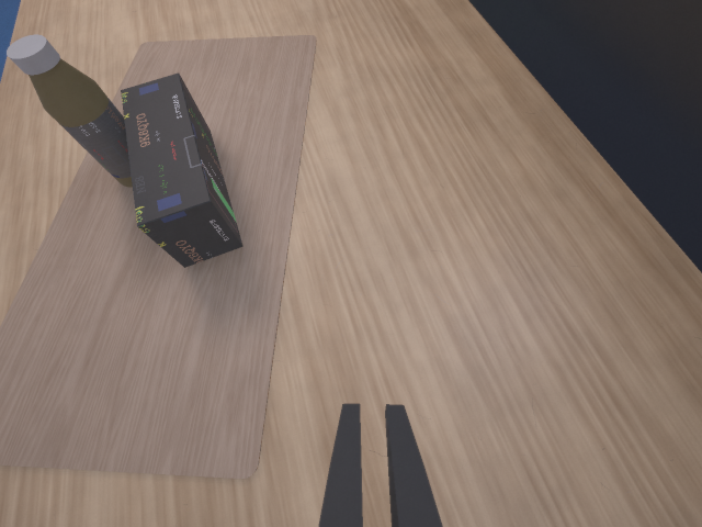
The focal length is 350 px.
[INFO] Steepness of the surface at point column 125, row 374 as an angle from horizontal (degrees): 0°
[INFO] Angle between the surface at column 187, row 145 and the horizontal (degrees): 0°
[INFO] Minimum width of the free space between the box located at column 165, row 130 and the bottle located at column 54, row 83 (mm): 7 mm
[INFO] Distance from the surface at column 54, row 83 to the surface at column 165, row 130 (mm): 84 mm
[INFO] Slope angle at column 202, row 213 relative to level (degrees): 90°
